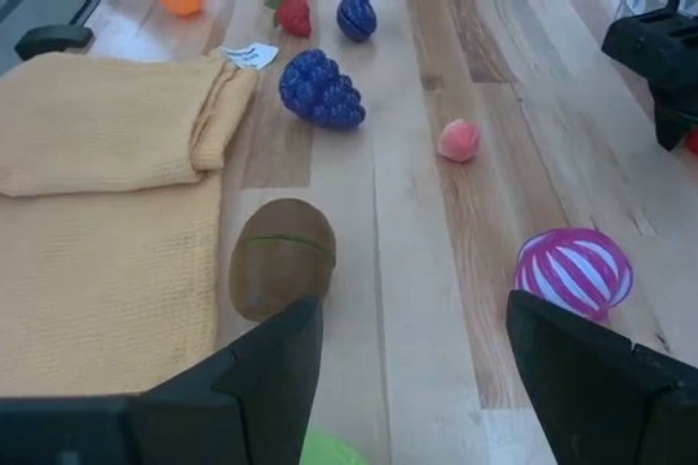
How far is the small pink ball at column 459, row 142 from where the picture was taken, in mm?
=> 282 mm
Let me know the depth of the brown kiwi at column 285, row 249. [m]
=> 0.196 m
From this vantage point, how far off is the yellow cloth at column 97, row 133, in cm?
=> 28.1 cm
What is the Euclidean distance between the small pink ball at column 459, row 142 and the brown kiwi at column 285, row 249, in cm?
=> 14.7 cm
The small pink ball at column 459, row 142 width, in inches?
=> 1.0 in
